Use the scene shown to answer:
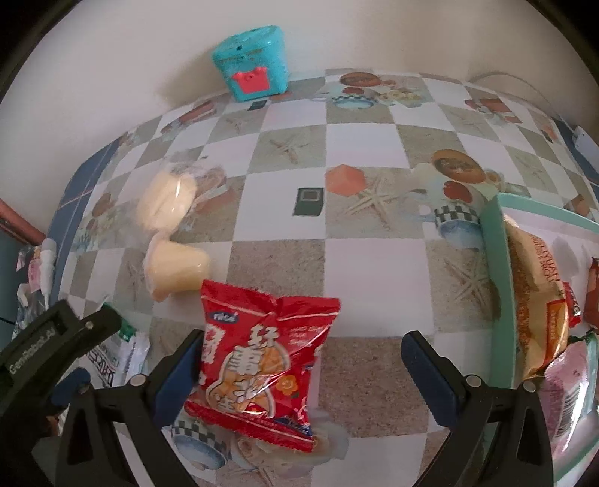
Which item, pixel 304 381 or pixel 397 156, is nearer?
pixel 304 381

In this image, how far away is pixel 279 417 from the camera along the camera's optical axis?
3.33 inches

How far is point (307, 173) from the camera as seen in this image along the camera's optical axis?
0.172 m

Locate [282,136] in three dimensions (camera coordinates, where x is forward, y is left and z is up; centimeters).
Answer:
(19.6, 2.0, 12.2)

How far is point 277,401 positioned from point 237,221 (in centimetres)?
12.8

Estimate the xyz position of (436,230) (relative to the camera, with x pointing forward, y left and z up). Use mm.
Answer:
(138, -91, 23)

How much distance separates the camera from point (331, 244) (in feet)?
0.485

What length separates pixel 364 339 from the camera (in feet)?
0.406

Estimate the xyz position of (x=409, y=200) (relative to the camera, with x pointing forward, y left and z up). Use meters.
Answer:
(0.149, -0.076, 0.045)

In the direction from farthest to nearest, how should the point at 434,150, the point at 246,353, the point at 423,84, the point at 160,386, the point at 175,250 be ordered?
1. the point at 423,84
2. the point at 434,150
3. the point at 175,250
4. the point at 246,353
5. the point at 160,386

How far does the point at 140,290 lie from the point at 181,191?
9.4 centimetres

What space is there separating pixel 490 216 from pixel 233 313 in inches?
6.55

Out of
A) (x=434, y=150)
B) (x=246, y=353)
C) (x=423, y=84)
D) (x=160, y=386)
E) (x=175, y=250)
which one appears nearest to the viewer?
(x=160, y=386)

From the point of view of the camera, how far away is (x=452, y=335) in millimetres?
114

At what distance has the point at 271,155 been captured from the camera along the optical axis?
0.615 ft

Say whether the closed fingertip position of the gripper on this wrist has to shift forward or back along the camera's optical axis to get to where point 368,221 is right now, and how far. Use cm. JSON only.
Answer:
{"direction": "forward", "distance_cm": 2.0}

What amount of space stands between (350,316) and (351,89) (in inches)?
10.10

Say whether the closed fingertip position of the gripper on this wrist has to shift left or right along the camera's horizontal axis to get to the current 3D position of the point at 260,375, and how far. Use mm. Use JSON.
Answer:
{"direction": "left", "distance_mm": 19}

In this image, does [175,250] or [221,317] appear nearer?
[221,317]

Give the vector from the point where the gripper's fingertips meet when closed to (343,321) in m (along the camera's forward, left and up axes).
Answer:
(0.000, -0.022, 0.003)

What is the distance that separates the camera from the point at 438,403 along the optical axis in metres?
0.063

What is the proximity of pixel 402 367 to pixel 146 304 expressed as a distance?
0.194 metres

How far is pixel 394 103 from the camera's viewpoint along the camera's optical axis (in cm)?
19.4

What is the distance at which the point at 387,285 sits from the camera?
0.132 metres

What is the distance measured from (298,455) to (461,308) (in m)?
0.135

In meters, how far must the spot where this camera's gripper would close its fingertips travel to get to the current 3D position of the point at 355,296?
0.035

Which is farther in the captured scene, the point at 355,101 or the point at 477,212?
the point at 355,101
